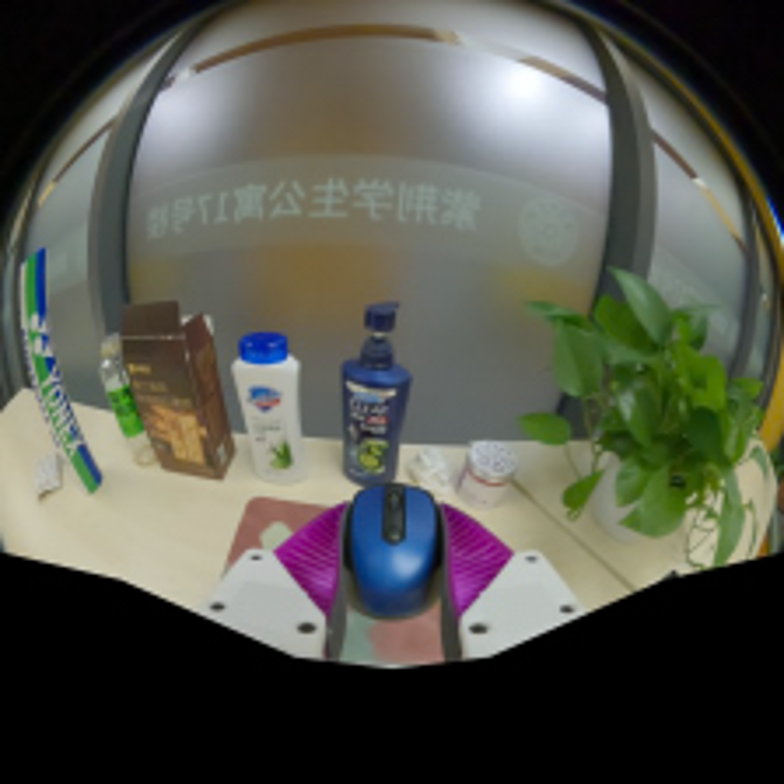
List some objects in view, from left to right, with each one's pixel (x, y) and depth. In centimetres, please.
1. brown cardboard box: [173, 365]; 27.9 cm
2. white bottle: [267, 379]; 31.3 cm
3. red mouse pad: [271, 523]; 33.3 cm
4. dark blue pump bottle: [376, 390]; 32.8 cm
5. small white jar: [488, 470]; 36.2 cm

